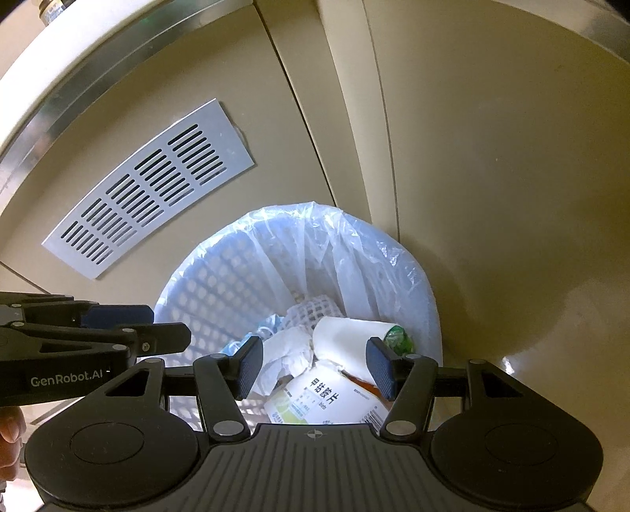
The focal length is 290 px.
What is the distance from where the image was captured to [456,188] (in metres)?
0.160

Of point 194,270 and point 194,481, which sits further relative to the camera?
point 194,270

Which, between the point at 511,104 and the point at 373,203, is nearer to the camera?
the point at 511,104

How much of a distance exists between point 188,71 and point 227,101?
44 mm

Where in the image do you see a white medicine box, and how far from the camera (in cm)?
(327, 398), 21.4 cm

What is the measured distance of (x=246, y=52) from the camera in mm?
175

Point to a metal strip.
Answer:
[99,63]

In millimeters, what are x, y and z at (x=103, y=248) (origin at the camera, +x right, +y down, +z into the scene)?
(-216, -26, 249)

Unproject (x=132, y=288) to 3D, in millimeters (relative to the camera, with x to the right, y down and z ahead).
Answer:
(-217, 18, 307)

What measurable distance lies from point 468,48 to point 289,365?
0.897ft

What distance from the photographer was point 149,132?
7.53 inches

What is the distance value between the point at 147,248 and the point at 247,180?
129 mm

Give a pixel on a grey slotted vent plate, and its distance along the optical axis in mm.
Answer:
[154,185], 230 mm

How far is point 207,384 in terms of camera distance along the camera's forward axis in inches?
3.06

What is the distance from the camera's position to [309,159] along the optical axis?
0.283 meters

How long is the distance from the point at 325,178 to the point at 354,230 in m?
0.120

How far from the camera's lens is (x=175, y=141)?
20.9cm

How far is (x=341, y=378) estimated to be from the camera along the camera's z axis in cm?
21.6

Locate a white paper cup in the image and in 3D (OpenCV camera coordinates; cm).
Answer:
(347, 335), at (2.7, 4.8, 22.7)

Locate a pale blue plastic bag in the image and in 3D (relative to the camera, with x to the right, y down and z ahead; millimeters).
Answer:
(354, 252), at (33, -16, 227)

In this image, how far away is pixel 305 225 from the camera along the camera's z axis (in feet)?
0.798
